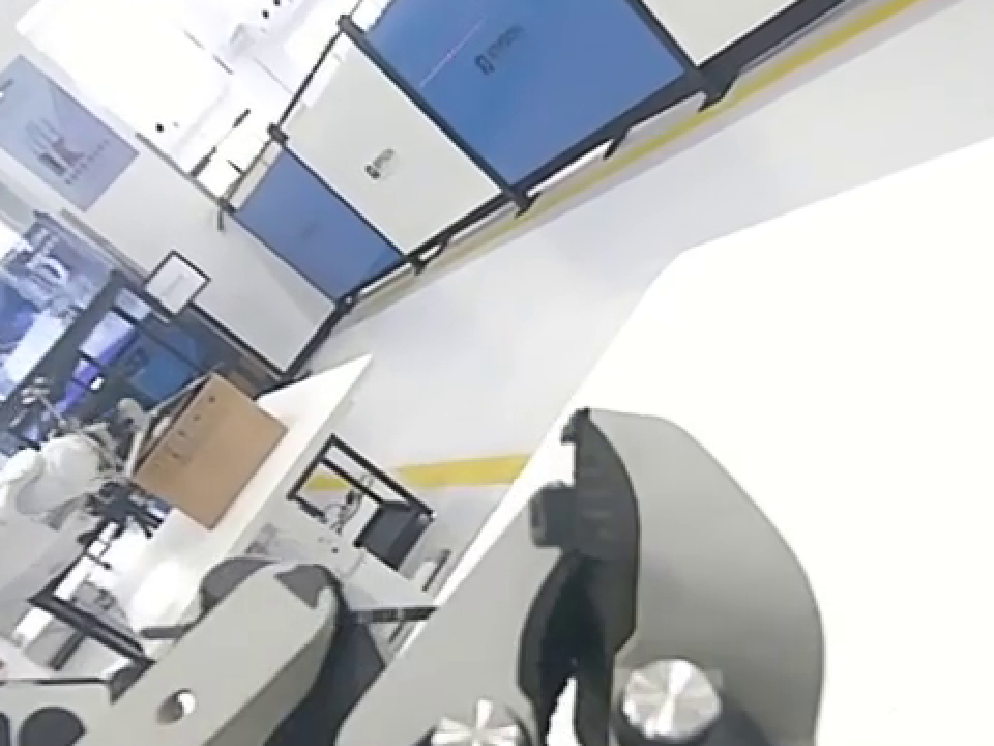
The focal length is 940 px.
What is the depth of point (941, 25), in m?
2.09
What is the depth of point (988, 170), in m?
0.46
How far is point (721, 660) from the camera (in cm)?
9.7
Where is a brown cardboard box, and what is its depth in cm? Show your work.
Location: (216, 442)
Edges: (170, 505), (250, 397)
Size in the image = √((250 - 170)² + (505 - 397)²) = 134 px
Physical size ≈ 24.0 cm
Depth = focal length · physical size / size in the image = 940 · 24.0 / 134 = 168.4 cm
